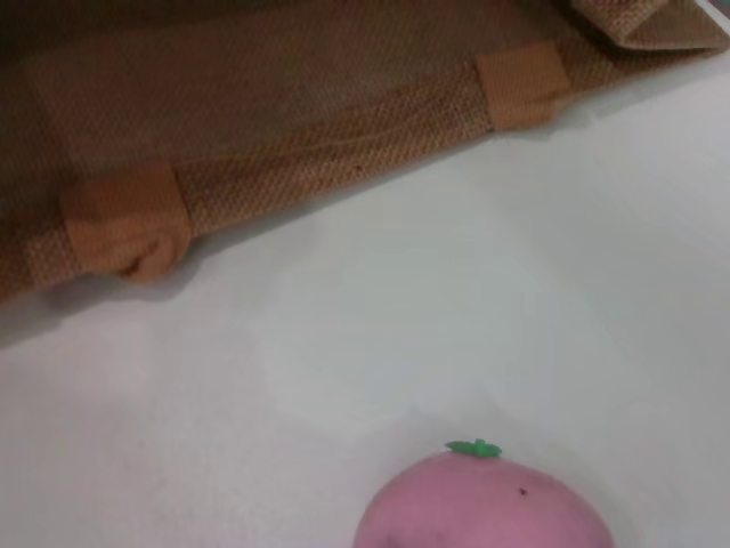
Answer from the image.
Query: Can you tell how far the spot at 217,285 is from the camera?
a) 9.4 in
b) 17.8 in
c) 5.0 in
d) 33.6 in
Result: a
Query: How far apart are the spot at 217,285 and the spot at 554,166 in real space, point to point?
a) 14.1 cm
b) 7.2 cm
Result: a
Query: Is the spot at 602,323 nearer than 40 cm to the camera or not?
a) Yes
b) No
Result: a
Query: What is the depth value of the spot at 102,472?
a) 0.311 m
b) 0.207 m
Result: b
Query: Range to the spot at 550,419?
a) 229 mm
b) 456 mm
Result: a
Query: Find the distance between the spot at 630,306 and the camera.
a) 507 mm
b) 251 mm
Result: b
